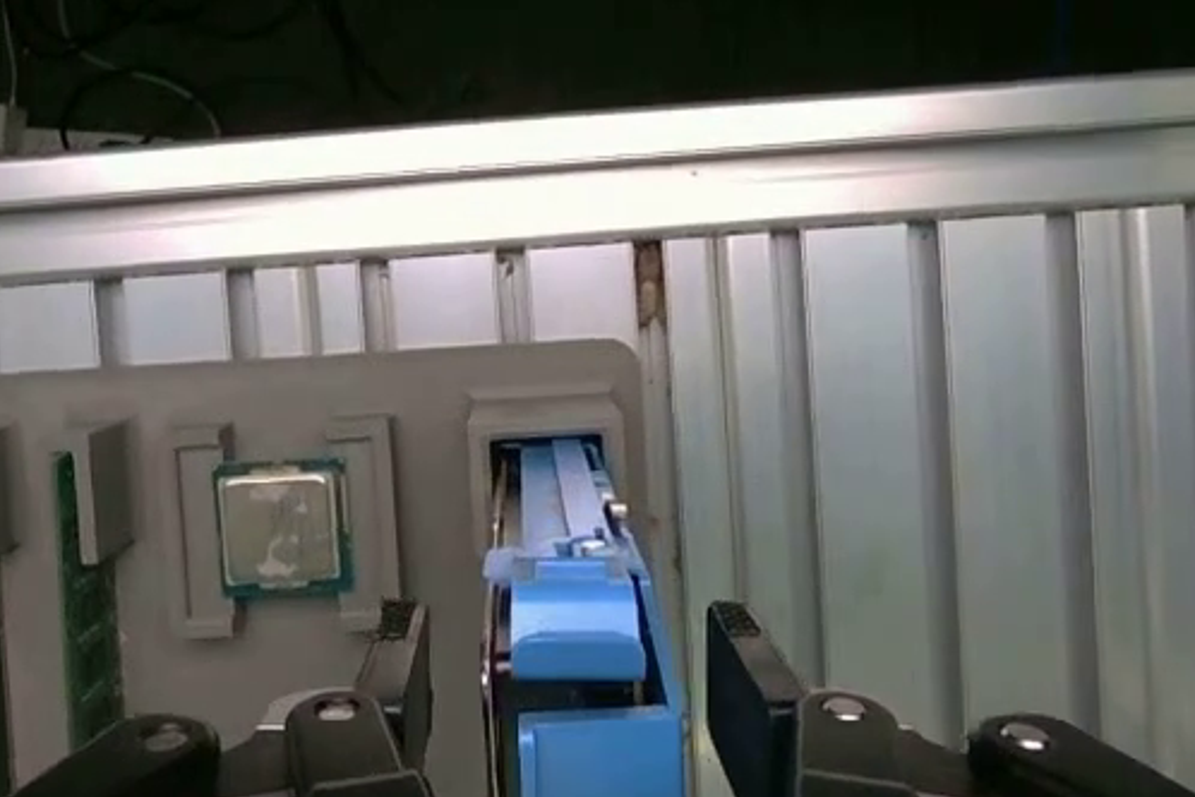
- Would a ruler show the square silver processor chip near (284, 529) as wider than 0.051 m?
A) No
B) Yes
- A)
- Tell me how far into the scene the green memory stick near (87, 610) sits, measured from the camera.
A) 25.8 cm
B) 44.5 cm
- A)
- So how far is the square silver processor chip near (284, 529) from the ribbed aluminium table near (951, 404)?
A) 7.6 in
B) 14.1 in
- A)
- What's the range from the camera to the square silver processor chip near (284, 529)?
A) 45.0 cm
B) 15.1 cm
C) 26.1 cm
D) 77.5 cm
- C)
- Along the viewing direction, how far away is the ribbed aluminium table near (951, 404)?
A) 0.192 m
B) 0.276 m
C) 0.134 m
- B)
